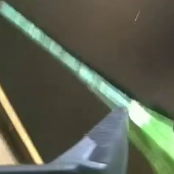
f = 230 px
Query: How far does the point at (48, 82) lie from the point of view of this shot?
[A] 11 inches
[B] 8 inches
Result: B
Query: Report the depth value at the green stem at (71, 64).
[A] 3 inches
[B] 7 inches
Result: B
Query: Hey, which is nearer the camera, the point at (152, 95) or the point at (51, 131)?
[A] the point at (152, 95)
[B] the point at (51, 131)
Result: A
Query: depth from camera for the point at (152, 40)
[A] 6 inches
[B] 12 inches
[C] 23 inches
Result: A
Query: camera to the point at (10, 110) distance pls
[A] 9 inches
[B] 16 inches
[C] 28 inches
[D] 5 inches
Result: A
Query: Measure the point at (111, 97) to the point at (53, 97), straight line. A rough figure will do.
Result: 2 inches
